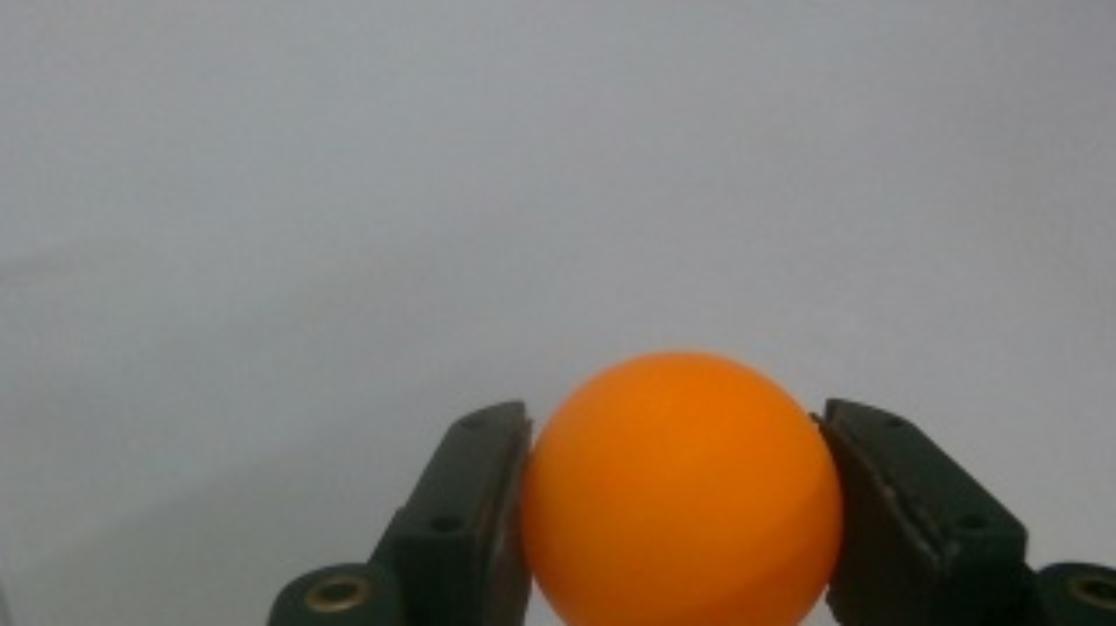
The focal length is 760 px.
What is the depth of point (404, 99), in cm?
25.5
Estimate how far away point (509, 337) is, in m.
0.212
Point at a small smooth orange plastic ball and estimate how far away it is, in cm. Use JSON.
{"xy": [680, 501], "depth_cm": 7.9}
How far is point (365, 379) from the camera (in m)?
0.196
